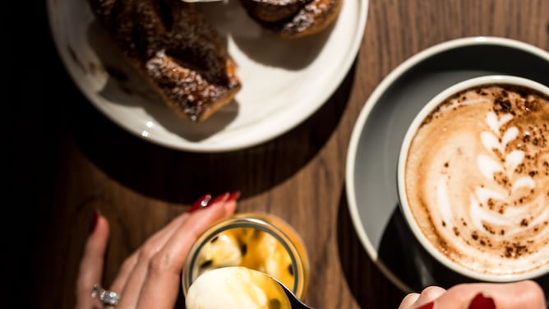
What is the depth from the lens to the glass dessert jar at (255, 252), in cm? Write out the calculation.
Edge pixels: (183, 264), (308, 264)
Physical size parallel to the image plane ≈ 6.7 cm
Size in the image = 308 − 183 = 125 px
Focal length ≈ 920 px
Depth = focal length × physical size / size in the image = 920 × 6.7 / 125 = 49.3 cm
